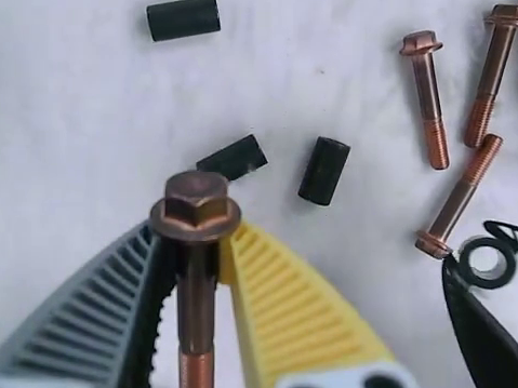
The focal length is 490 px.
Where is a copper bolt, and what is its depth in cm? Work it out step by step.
Pixel: (432, 240)
Edges: (429, 253), (488, 134)
Size in the image = √((488 − 429)² + (253 − 134)²) = 133 px
True size ≈ 7.2 cm
Depth = focal length × true size ÷ size in the image = 490 × 7.2 ÷ 133 = 26.5 cm
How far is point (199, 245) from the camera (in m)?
0.11
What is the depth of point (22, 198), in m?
0.28
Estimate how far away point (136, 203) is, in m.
0.27
